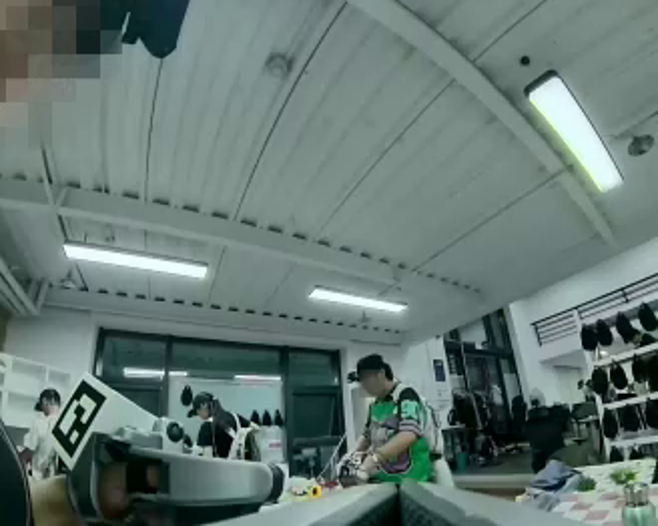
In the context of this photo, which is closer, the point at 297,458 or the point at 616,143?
the point at 616,143

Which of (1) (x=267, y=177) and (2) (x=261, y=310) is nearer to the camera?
(1) (x=267, y=177)

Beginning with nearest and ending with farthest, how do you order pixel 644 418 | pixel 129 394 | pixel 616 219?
pixel 644 418 → pixel 616 219 → pixel 129 394

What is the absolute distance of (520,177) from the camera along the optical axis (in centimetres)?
214.2

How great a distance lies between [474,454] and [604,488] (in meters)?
5.198

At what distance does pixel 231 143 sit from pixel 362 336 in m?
3.744

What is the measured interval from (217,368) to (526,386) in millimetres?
5746

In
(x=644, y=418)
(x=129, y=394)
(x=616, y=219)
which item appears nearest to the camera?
(x=644, y=418)

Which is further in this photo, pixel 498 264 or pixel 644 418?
pixel 498 264

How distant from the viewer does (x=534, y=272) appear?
331.9cm

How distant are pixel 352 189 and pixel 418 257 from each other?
4.007ft

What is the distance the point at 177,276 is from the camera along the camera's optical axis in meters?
3.295

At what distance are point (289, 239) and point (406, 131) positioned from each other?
137.8 cm

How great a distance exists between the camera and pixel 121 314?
360.2cm

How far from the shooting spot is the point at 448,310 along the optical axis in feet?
14.387

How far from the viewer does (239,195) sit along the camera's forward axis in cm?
238.5

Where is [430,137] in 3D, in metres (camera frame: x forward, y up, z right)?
(1.929, 0.855, 0.632)

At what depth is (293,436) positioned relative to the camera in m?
3.918

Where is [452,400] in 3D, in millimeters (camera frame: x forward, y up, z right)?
(5010, -2599, 2318)

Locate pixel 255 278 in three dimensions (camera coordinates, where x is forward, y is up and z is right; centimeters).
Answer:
(343.7, -15.3, -81.5)

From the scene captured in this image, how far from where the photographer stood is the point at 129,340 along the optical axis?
12.199 ft

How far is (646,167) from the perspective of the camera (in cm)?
177.5

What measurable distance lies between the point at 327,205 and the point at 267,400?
2.998m
